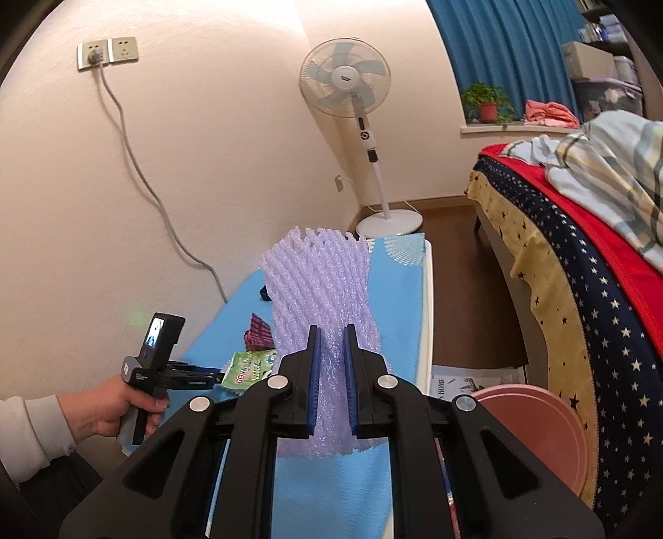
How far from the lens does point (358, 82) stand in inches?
36.74

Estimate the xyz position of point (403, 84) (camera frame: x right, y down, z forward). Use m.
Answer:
(0.408, -1.065, 1.112)

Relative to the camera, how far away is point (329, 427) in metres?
0.099

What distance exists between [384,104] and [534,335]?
1.378 metres

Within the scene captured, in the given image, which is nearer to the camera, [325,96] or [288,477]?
[288,477]

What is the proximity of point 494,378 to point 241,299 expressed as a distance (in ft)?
2.193

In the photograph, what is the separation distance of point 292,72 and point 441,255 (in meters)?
1.132

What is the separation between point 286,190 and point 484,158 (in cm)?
77.7

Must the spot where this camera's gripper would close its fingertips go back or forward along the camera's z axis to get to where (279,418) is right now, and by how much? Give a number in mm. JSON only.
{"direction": "back", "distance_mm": 64}

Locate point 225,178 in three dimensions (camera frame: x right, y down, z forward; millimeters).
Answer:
(-281, -250, 605)

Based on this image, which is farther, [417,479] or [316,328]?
[316,328]

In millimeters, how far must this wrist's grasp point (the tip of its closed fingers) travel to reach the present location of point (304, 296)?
33

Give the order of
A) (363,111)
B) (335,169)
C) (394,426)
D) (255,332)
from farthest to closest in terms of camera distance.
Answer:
(335,169) → (363,111) → (255,332) → (394,426)

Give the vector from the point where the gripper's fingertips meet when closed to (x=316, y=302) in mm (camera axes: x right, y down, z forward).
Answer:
(-9, -19, 14)

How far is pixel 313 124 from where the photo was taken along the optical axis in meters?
1.111

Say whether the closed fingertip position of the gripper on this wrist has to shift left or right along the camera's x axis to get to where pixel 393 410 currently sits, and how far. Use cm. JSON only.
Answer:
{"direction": "right", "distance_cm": 1.8}

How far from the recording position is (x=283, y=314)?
0.137 m

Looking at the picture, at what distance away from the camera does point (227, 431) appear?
6.3 centimetres

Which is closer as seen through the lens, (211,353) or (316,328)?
(316,328)

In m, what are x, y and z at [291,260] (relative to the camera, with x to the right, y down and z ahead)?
(-0.026, -0.008, 0.165)

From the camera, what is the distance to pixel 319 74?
3.070ft

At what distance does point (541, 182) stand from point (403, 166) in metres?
1.125

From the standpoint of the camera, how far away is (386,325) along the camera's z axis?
1.296ft

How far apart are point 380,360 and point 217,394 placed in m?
0.374

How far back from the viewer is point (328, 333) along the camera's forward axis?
131 millimetres

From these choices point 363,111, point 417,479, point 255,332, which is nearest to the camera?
point 417,479

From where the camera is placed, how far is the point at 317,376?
92 millimetres
